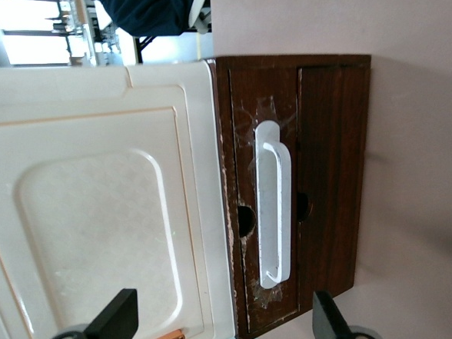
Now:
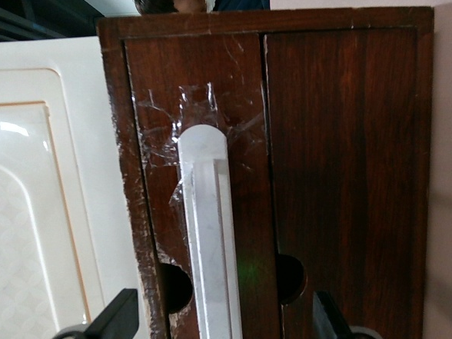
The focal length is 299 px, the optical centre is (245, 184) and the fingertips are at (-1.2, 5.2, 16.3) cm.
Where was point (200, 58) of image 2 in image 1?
[267, 81]
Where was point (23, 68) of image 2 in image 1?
[162, 85]
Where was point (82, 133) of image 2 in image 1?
[195, 128]
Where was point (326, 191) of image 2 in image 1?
[323, 155]
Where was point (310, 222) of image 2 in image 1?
[315, 173]
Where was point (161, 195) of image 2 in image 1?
[243, 164]
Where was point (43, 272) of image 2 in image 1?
[164, 222]
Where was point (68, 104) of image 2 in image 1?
[187, 108]
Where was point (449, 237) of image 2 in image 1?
[375, 175]
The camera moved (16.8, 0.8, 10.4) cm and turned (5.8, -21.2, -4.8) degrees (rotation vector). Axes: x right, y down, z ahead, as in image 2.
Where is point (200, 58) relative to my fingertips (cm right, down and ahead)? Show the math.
Same point in image 1: (267, 81)
Lens distortion: small
Without the rotation = (267, 81) rotated by (-5.8, 21.2, 4.8) degrees = (393, 112)
Disparity in x = 393 - 200 = 193 px
Pixels from centre = 393 - 245 = 148 px
Depth = (focal length · move right - pixels from centre · move ahead) / disparity = (299 · 16.8 - 148 · 10.4) / 193 = (5023.2 - 1539.2) / 193 = 3484 / 193 = 18.1 cm
Right of the camera = (x - centre x) · depth / focal length = (200 - 245) · 18.1 / 299 = -2.7 cm
Down from the camera = (y - centre y) · depth / focal length = (58 - 184) · 18.1 / 299 = -7.6 cm
Offset = (right, down, depth) - fingertips = (-2.7, -7.6, 18.1) - (-1.2, 5.2, 16.3) = (-1.5, -12.8, 1.8) cm
Between the fingers? no
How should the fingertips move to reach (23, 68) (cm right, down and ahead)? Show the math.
Same point in image 1: (162, 85)
Lens distortion: small
Without the rotation = (162, 85) rotated by (-5.8, 21.2, 4.8) degrees = (282, 118)
Disparity in x = 282 - 23 = 259 px
Pixels from centre = 282 - 245 = 37 px
Depth = (focal length · move right - pixels from centre · move ahead) / disparity = (299 · 16.8 - 37 · 10.4) / 259 = (5023.2 - 384.8) / 259 = 4638.4 / 259 = 17.9 cm
Right of the camera = (x - centre x) · depth / focal length = (23 - 245) · 17.9 / 299 = -13.3 cm
Down from the camera = (y - centre y) · depth / focal length = (68 - 184) · 17.9 / 299 = -6.9 cm
Offset = (right, down, depth) - fingertips = (-13.3, -6.9, 17.9) - (-1.2, 5.2, 16.3) = (-12.1, -12.1, 1.6) cm
Between the fingers? no
